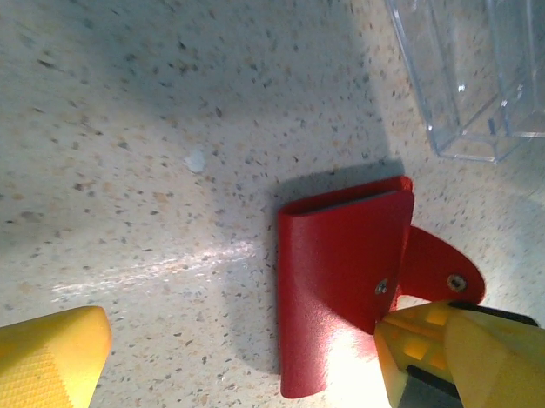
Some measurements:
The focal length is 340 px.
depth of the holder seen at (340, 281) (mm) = 162
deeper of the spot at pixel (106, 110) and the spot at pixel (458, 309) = spot at pixel (458, 309)
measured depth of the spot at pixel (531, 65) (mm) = 200
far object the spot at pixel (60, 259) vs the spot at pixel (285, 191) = spot at pixel (285, 191)
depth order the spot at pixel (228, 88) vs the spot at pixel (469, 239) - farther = spot at pixel (469, 239)
